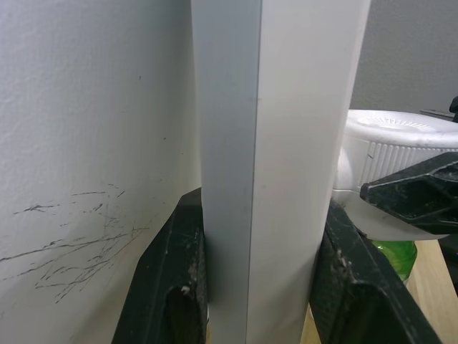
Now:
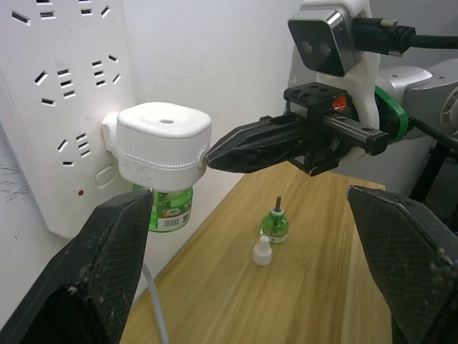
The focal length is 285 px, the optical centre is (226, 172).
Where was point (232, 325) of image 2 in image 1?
out of view
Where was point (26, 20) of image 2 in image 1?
out of view
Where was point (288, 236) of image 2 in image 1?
hidden
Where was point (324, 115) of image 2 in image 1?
out of view
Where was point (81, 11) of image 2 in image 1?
out of view
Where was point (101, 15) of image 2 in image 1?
out of view
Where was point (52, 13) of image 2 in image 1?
out of view
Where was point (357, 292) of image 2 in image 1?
out of view
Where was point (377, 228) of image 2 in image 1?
on the gripper
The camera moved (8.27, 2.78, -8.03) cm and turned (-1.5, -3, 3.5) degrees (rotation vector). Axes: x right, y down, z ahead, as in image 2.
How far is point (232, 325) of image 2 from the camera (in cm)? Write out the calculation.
Match in image 1: out of view, so can't triangulate
Depth ≈ 32.3 cm
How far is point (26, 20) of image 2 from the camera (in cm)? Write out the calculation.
Match in image 1: out of view, so can't triangulate
Depth ≈ 13.2 cm
